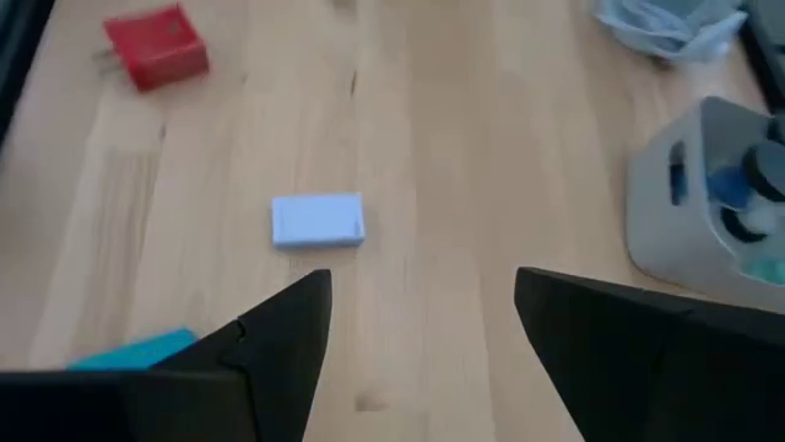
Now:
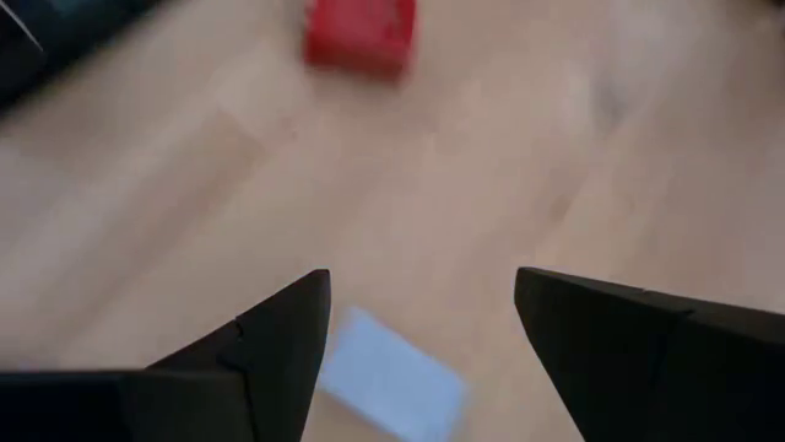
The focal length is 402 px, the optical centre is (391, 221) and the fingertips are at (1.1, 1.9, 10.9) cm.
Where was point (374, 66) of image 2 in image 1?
[185, 65]
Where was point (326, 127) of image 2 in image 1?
[183, 119]
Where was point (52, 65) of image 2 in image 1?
out of view
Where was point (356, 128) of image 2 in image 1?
[202, 109]
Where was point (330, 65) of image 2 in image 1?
[157, 82]
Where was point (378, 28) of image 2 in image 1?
[173, 40]
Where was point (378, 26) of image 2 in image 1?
[171, 38]
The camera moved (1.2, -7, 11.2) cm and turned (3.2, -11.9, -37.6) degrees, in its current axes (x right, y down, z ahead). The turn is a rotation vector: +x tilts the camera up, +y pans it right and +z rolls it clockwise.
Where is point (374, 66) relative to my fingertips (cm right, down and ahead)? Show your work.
In image 1: (185, 65)
Lens distortion: small, but the shift is too small to rely on once the turn is undone
Depth by eye ≈ 21.4 cm
Right of the camera = (x - centre x) * depth / focal length = (374 - 391) * 21.4 / 402 = -0.9 cm
Down from the camera = (y - centre y) * depth / focal length = (66 - 221) * 21.4 / 402 = -8.3 cm
Offset = (right, down, depth) - fingertips = (-0.9, -8.3, 21.4) - (1.1, 1.9, 10.9) = (-2.0, -10.2, 10.5) cm
Would the fingertips close on that exact spot? no
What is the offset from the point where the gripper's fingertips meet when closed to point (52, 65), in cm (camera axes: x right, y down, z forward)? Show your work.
In image 1: out of view, so can't triangulate
Depth by eye ≈ 18.4 cm
Right of the camera ≈ -15.7 cm
Down from the camera ≈ -7.2 cm
Offset = (right, down, depth) - fingertips = (-15.7, -7.2, 18.4) - (1.1, 1.9, 10.9) = (-16.8, -9.1, 7.5) cm
Would the fingertips close on that exact spot? no
